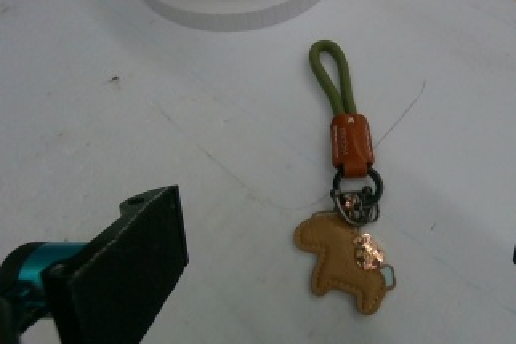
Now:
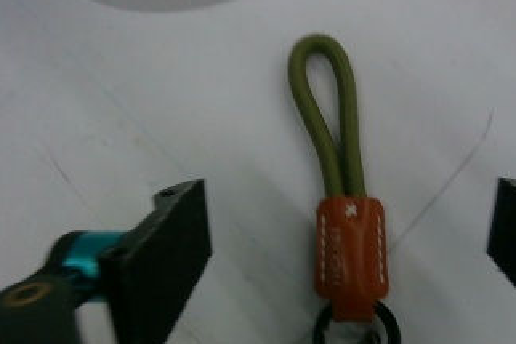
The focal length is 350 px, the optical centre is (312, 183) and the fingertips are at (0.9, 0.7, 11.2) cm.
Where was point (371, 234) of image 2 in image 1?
[362, 131]
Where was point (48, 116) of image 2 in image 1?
[156, 86]
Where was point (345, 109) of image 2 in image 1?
[343, 76]
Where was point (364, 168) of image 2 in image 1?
[355, 108]
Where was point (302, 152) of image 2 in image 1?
[318, 100]
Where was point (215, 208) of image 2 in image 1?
[267, 131]
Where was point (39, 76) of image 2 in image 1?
[149, 65]
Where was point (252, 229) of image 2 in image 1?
[290, 141]
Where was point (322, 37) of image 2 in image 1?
[327, 41]
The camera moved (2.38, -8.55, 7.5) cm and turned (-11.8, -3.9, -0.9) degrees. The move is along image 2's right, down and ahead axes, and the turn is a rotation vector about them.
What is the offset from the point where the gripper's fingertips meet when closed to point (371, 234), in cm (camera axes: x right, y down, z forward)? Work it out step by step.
Match in image 1: (362, 131)
Lens distortion: small
Corrected for the turn = (362, 131) rotated by (11.8, 3.9, 0.9) degrees = (392, 54)
Parallax in y = 54 − 234 = -180 px
Pixels from centre = 54 − 183 = -129 px
Depth = (focal length × move down − pixels from centre × move ahead) ÷ parallax = (350 × (-8.55) − (-129) × 7.5) ÷ (-180) = (-2992.5 − (-967.5)) ÷ (-180) = -2025 ÷ (-180) = 11.2 cm
Right of the camera = (x − centre x) × depth ÷ focal length = (371 − 312) × 11.2 ÷ 350 = 1.9 cm
Down from the camera = (y − centre y) × depth ÷ focal length = (234 − 183) × 11.2 ÷ 350 = 1.6 cm
From the fingertips = (right, down, depth) − fingertips = (1.9, 1.6, 11.2) − (0.9, 0.7, 11.2) = (1.0, 0.9, 0.0) cm
Is that point where the fingertips would close? yes
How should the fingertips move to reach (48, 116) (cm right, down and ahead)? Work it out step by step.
Match in image 1: (156, 86)
Lens distortion: small
Corrected for the turn = (156, 86) rotated by (11.8, 3.9, 0.9) degrees = (174, 4)
Parallax in x = 174 − 48 = 126 px
Pixels from centre = 174 − 312 = -138 px
Depth = (focal length × move right − pixels from centre × move ahead) ÷ parallax = (350 × 2.38 − (-138) × 7.5) ÷ 126 = (833 − (-1035)) ÷ 126 = 1868 ÷ 126 = 14.8 cm
Right of the camera ≈ -11.3 cm
Down from the camera ≈ -2.9 cm
From the fingertips = (right, down, depth) − fingertips = (-11.3, -2.9, 14.8) − (0.9, 0.7, 11.2) = (-12.2, -3.6, 3.6) cm
Is that point where the fingertips would close? no
